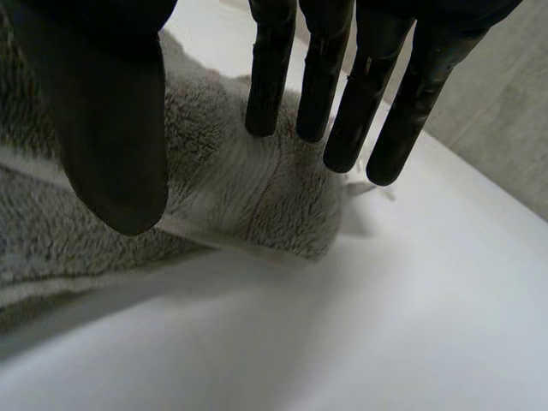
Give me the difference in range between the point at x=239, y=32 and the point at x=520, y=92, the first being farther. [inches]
By about 5.0 inches.
